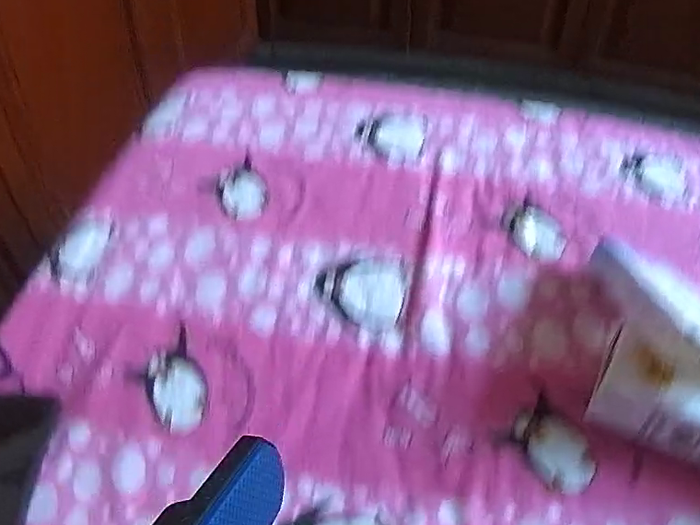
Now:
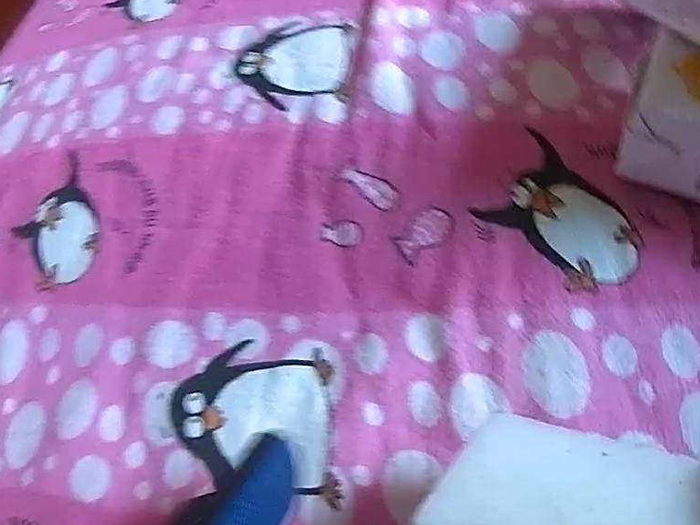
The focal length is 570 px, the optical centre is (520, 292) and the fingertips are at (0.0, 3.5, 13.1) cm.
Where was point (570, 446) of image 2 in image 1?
out of view
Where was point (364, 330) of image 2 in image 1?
[411, 504]
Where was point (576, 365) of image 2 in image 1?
out of view
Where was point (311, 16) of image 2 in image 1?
[376, 247]
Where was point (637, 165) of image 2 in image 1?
[601, 413]
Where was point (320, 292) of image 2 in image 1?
[381, 474]
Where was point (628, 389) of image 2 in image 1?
out of view
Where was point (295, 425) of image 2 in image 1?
out of view
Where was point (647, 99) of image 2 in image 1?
[612, 369]
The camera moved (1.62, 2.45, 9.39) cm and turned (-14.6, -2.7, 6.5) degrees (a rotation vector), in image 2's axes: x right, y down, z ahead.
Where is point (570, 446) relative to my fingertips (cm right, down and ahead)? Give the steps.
Same point in image 1: out of view, so can't triangulate
Depth: about 11.5 cm
Right of the camera = (x - centre x) * depth / focal length = (570 - 520) * 11.5 / 570 = 1.0 cm
Down from the camera = (y - centre y) * depth / focal length = (446 - 292) * 11.5 / 570 = 3.1 cm
Offset = (right, down, depth) - fingertips = (1.0, 3.1, 11.5) - (0.0, 3.5, 13.1) = (1.0, -0.4, -1.6) cm
Between the fingers? yes
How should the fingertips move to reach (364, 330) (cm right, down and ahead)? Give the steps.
Same point in image 1: (411, 504)
Lens distortion: large, but it mostly cancels out here
With the camera's turn undone = (411, 504) rotated by (14.6, 2.7, -6.5) degrees = (459, 358)
Parallax in x = 459 - 364 = 95 px
Pixels from centre = 459 - 520 = -61 px
Depth = (focal length * move right - pixels from centre * move ahead) / parallax = (570 * 1.62 - (-61) * 9.39) / 95 = (923.4 - (-572.79)) / 95 = 1496.19 / 95 = 15.7 cm
Right of the camera = (x - centre x) * depth / focal length = (364 - 520) * 15.7 / 570 = -4.3 cm
Down from the camera = (y - centre y) * depth / focal length = (330 - 292) * 15.7 / 570 = 1.0 cm
Offset = (right, down, depth) - fingertips = (-4.3, 1.0, 15.7) - (0.0, 3.5, 13.1) = (-4.3, -2.5, 2.6) cm
Between the fingers? no
